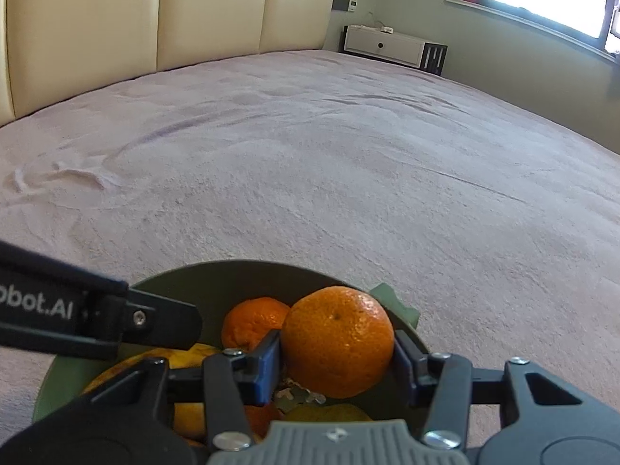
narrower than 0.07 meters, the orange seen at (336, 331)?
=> Yes.
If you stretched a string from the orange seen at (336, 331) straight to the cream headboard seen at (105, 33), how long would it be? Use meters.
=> 0.992 meters.
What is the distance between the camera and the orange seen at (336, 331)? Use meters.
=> 0.114 meters.
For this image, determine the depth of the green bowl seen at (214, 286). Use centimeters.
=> 19.2 centimeters.
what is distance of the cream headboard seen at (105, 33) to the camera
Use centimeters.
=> 64.4 centimeters.
